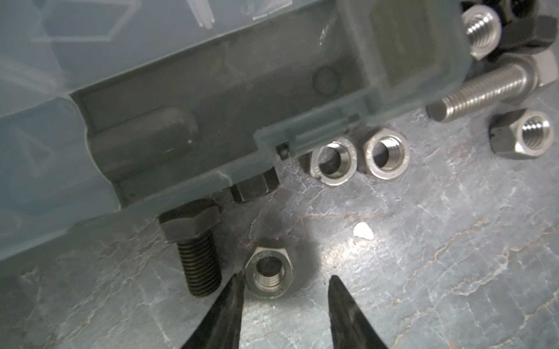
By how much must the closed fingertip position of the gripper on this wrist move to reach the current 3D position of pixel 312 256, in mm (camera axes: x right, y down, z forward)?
(16, -7, 15)

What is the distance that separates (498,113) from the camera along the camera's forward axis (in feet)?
0.381

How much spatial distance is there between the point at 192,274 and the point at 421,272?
4.97 inches

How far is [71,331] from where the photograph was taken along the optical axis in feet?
0.330

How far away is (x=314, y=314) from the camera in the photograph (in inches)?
4.36

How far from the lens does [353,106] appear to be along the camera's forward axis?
0.063 m

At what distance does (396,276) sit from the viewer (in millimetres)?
114

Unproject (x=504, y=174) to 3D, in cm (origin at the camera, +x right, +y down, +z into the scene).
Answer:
(13.2, 0.1, 11.7)

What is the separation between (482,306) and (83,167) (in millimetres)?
234

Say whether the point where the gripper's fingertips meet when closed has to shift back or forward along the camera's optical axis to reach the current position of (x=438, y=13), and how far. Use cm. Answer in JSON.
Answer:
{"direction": "back", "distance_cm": 2.8}

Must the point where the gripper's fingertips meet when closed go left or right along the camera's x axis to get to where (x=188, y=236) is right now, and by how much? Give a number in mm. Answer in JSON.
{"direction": "left", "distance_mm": 40}

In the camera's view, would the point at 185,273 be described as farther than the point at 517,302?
No

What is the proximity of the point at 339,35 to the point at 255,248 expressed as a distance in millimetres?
116

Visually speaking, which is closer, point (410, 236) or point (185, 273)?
point (185, 273)

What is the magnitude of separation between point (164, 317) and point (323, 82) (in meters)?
0.146

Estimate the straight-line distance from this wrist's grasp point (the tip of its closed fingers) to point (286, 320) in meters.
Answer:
0.031

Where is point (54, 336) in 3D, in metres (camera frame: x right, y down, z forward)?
(-0.119, 0.079, 0.100)

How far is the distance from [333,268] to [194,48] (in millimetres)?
133

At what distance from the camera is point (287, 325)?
110mm

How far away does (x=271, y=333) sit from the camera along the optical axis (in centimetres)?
10.9

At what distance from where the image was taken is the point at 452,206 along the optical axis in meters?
0.115

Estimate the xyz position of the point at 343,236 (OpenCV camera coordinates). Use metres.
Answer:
(0.033, 0.034, 0.111)

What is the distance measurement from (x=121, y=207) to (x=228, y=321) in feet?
0.242

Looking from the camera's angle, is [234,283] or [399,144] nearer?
[234,283]

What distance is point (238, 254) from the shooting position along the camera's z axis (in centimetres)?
10.6
